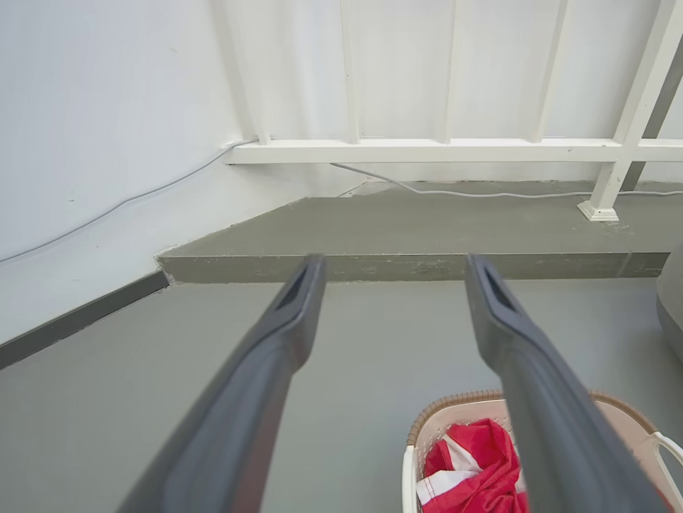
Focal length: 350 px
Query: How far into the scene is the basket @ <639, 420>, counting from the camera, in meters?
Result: 0.350 meters
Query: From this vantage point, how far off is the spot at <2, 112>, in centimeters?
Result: 51.6 centimeters
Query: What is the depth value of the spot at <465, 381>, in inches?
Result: 21.9 inches
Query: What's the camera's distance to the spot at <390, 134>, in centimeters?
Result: 91.9 centimeters
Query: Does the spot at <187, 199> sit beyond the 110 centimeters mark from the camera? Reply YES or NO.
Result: NO
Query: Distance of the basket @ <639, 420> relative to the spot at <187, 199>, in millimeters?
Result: 825 millimeters
